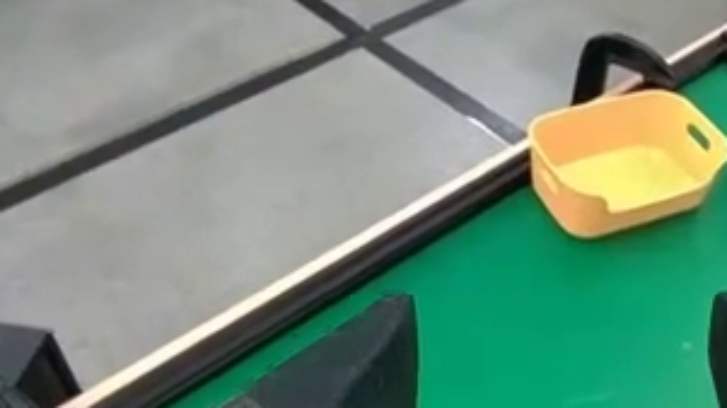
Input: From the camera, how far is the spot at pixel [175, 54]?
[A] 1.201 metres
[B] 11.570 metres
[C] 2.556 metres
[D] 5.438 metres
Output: [C]
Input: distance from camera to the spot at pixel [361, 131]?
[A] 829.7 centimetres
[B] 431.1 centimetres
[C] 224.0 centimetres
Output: [C]
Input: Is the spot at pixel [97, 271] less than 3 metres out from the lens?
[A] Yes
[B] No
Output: [A]
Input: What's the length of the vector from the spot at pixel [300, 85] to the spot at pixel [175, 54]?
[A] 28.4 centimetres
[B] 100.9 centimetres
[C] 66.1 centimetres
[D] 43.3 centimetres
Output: [D]
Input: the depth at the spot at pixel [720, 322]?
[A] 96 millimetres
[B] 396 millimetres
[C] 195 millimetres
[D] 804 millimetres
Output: [A]
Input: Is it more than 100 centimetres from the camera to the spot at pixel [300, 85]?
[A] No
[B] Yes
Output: [B]
